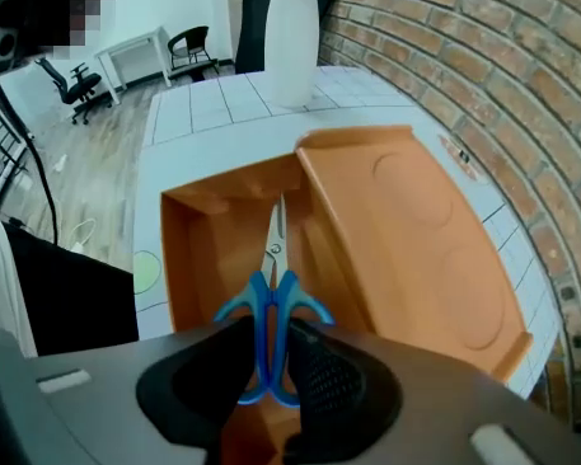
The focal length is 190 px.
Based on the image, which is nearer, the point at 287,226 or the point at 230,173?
the point at 230,173

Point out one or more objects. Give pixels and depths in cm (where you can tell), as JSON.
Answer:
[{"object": "scissors", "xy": [273, 285]}, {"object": "orange box", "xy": [190, 252], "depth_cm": 17.1}, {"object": "open lid", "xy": [408, 238], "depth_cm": 13.1}]

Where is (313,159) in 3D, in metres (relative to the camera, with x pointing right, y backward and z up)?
(0.020, -0.155, 0.061)

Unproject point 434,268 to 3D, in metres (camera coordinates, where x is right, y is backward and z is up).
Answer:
(0.103, -0.122, -0.026)

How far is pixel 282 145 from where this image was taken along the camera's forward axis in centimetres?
26.0

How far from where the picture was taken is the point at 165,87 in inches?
69.83

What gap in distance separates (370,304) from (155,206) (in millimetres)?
241

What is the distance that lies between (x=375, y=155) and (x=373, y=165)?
15mm

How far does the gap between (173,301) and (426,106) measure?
598mm

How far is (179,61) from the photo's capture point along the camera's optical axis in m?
1.805

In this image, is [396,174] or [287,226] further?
[287,226]

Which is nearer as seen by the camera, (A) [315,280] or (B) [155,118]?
(A) [315,280]

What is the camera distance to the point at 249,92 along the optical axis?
0.329 meters

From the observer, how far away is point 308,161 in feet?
0.505

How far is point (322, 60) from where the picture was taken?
61.9cm

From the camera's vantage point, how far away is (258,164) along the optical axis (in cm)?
16.5

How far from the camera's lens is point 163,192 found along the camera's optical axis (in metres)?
0.143

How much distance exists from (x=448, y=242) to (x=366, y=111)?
0.323 m
